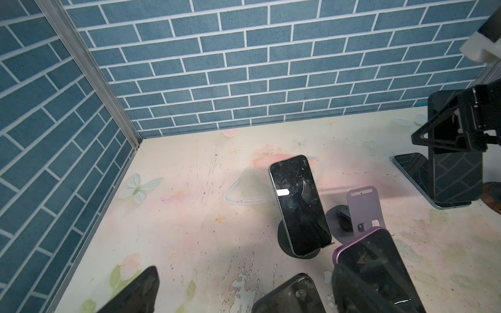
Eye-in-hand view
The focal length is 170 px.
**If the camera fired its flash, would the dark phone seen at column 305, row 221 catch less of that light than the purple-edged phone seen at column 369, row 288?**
yes

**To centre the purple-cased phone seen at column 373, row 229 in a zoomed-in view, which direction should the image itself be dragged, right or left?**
left

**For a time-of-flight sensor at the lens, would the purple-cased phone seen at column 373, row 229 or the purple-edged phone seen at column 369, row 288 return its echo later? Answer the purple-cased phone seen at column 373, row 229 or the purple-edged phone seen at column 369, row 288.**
the purple-cased phone

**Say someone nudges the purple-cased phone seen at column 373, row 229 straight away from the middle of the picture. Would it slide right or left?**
right

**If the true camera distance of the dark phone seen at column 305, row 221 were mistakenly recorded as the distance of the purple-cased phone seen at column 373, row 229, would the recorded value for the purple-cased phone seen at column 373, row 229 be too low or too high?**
too high

